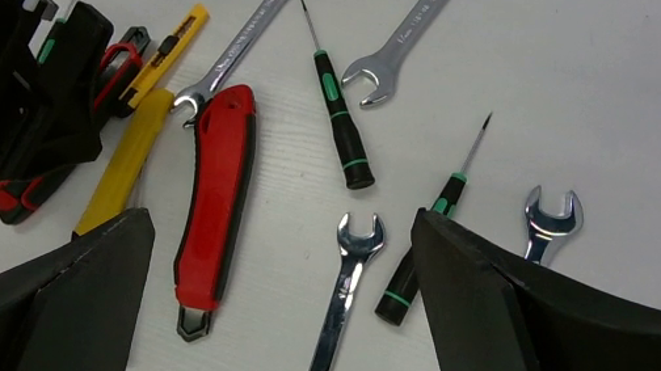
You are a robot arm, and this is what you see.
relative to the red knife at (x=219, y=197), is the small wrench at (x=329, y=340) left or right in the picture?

Right

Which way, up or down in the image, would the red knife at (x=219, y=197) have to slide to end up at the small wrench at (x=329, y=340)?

Down

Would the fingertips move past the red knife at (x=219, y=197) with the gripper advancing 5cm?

No

